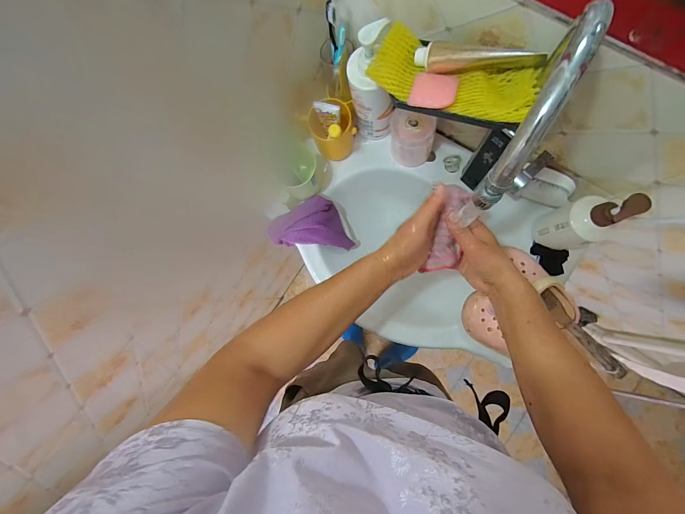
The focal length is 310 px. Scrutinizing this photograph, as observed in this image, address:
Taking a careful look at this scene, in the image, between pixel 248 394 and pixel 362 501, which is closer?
pixel 362 501

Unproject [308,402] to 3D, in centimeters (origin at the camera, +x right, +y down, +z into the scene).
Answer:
(-3.1, 13.1, 28.0)

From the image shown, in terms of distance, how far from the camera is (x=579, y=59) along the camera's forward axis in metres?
0.23

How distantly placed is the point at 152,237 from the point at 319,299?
31.2cm

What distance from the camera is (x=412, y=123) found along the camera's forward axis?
0.55 m

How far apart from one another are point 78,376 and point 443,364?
3.964ft

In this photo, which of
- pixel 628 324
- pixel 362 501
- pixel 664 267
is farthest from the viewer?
pixel 628 324

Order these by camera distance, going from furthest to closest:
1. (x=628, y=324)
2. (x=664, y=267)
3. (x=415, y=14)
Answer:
(x=628, y=324)
(x=664, y=267)
(x=415, y=14)

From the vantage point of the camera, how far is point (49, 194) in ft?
1.07

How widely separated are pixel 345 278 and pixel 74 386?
0.47 metres

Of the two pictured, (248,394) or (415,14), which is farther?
(415,14)

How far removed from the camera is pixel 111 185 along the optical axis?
0.41m

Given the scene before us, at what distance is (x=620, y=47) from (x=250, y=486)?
0.52 meters

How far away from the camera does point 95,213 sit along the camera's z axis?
39.4 cm

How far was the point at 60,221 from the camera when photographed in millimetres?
348

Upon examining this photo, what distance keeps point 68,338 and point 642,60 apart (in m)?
0.76

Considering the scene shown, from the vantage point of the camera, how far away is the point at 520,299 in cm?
36.8

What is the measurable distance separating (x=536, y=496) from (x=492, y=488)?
0.04 meters

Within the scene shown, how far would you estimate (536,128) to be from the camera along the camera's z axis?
250mm

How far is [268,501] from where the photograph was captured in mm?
177

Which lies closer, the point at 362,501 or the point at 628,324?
the point at 362,501

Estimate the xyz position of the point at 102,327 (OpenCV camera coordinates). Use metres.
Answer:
(-0.363, 0.107, 0.469)

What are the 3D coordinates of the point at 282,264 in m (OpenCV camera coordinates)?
(-0.211, 0.028, 1.099)
